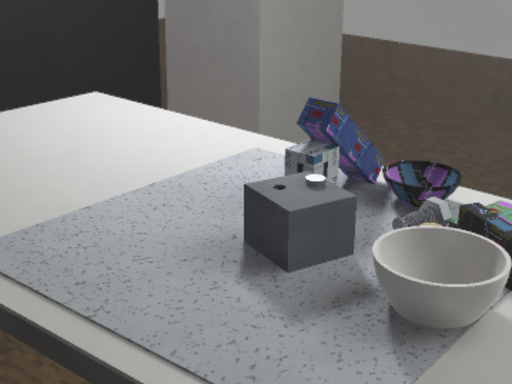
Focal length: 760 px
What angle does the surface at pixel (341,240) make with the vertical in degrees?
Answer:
0 deg
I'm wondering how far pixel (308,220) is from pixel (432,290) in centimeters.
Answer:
15.6 centimetres
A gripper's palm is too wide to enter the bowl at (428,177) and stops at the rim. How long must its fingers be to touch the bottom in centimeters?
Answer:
3.1 centimetres
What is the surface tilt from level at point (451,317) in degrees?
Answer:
61 deg
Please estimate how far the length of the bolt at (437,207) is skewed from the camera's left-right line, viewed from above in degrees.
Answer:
37 deg
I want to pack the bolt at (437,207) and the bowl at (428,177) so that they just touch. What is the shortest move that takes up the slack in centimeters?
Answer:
1.9 centimetres
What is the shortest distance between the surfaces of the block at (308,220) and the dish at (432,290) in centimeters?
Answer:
5.9 centimetres
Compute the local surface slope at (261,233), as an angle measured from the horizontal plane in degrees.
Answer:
90 deg
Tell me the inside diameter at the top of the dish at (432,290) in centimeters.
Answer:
10.9 centimetres
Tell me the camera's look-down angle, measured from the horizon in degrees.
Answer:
21 deg
